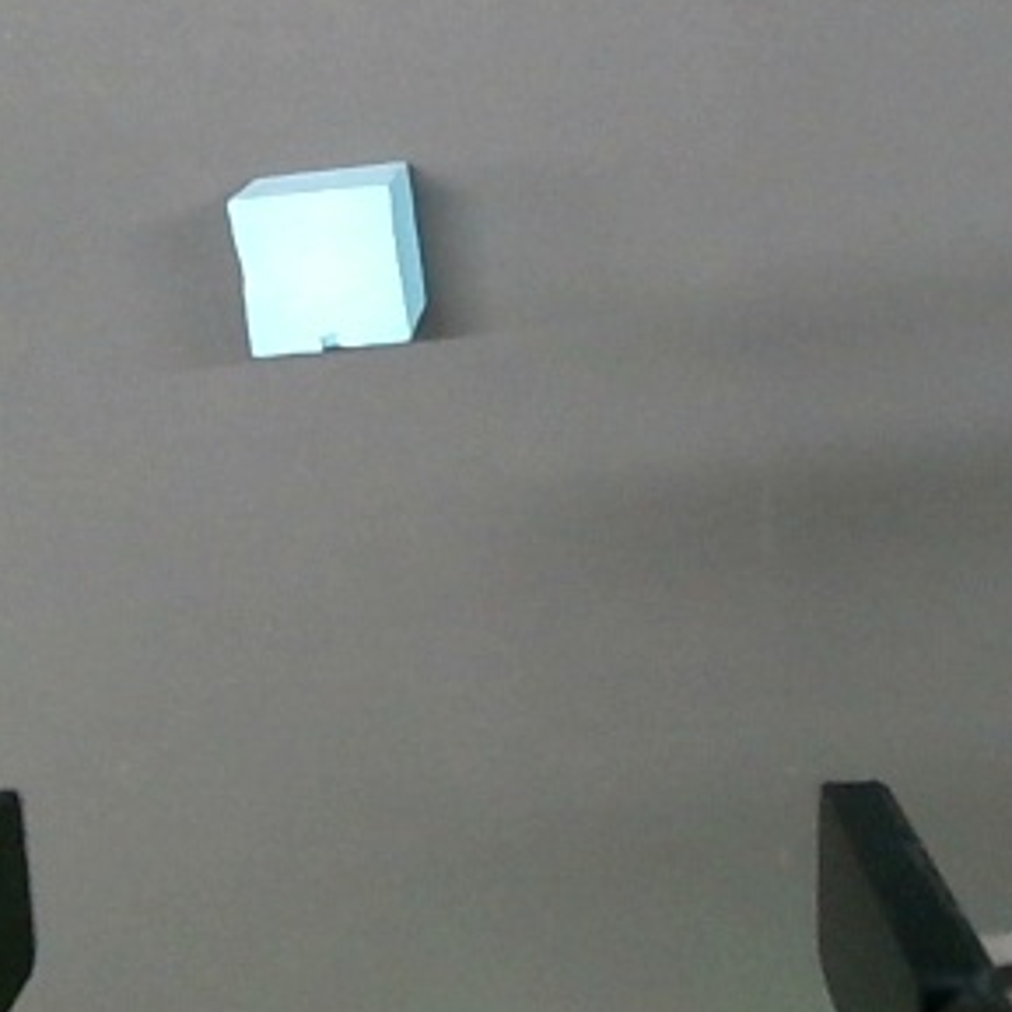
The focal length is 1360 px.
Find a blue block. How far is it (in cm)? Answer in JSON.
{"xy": [330, 239], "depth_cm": 49.3}
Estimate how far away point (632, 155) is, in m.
0.543
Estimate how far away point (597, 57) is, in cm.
53.3
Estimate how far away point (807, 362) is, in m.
0.562
